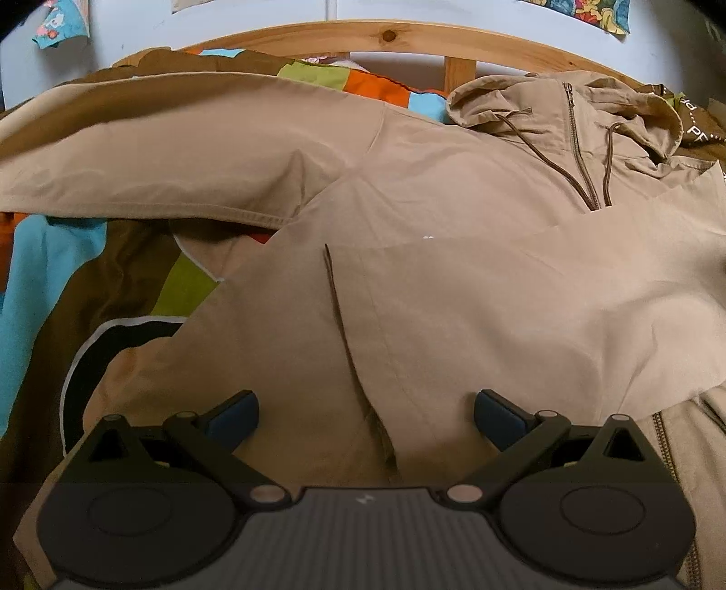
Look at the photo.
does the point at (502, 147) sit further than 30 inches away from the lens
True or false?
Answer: False.
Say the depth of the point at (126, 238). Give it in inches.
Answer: Roughly 8.1 inches.
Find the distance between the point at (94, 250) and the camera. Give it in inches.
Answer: Roughly 7.4 inches.
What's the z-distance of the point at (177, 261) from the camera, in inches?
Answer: Roughly 9.0 inches.
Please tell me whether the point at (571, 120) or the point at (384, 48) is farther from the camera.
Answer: The point at (384, 48).
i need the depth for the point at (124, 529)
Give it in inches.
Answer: Roughly 1.6 inches.
